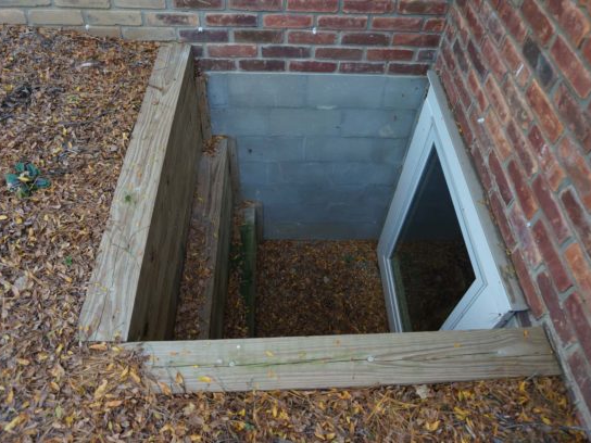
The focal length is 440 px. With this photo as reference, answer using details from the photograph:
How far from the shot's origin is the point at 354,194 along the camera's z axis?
3345 mm

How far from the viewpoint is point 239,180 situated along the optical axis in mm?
3218

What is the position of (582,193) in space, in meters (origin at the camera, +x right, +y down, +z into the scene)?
(0.86, -0.08, 1.30)

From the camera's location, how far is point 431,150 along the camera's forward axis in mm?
2552

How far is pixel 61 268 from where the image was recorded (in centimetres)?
147

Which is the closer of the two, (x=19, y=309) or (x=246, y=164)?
(x=19, y=309)

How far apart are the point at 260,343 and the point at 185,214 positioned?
1.08 meters

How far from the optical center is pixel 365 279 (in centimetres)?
356

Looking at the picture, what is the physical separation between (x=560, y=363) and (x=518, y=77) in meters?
1.05

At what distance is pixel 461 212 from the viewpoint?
211cm

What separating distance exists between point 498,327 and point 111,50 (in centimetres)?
229

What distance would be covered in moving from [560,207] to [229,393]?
3.95ft

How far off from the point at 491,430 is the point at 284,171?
7.27 ft

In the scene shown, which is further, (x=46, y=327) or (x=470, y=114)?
(x=470, y=114)

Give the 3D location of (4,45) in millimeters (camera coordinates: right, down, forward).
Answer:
(-1462, -888, 2216)

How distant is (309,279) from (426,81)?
175 cm

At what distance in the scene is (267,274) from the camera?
3.58 m

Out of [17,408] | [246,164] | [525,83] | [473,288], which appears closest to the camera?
[17,408]

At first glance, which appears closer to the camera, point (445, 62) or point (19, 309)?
point (19, 309)

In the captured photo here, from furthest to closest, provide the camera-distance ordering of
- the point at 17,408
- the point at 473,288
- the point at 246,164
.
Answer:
the point at 246,164
the point at 473,288
the point at 17,408

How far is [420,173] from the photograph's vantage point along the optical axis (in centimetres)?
272

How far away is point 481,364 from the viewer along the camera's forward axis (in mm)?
1417

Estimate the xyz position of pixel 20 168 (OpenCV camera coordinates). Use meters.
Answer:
(-1.05, -0.20, 1.68)
